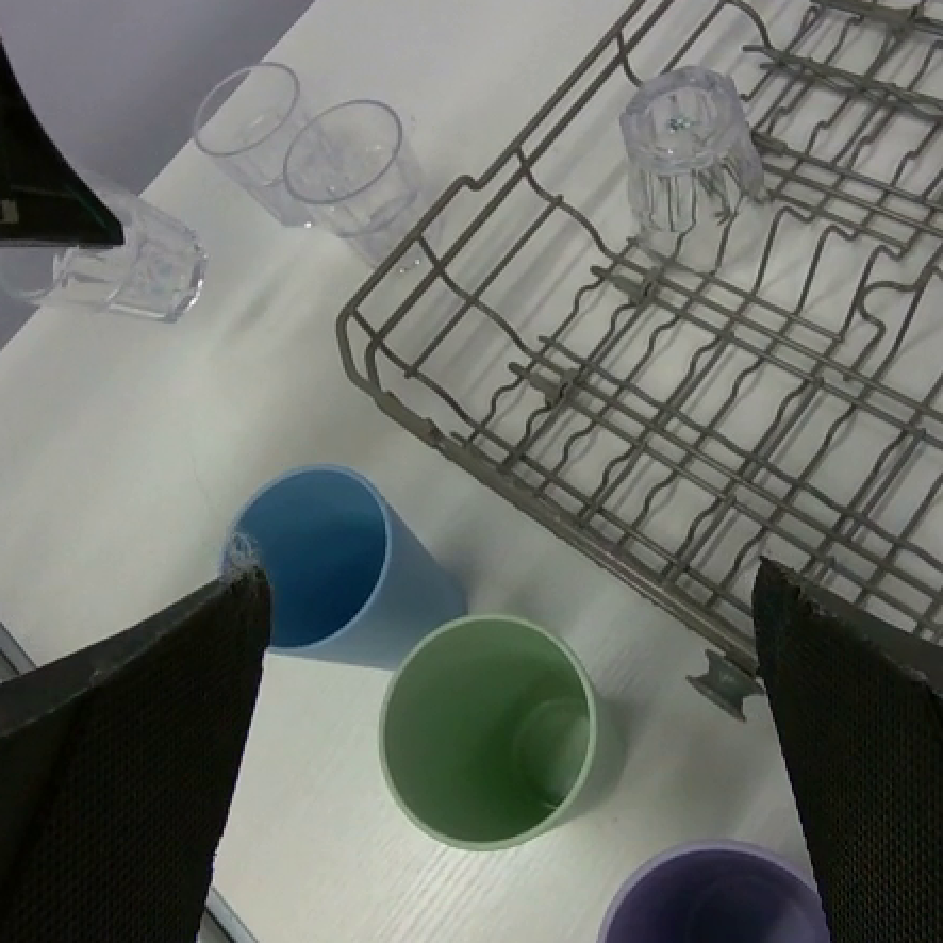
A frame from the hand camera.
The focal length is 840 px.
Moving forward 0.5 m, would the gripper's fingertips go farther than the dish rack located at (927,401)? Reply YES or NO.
YES
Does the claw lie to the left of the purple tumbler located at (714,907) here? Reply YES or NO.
YES
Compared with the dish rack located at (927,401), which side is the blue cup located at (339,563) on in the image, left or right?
Left
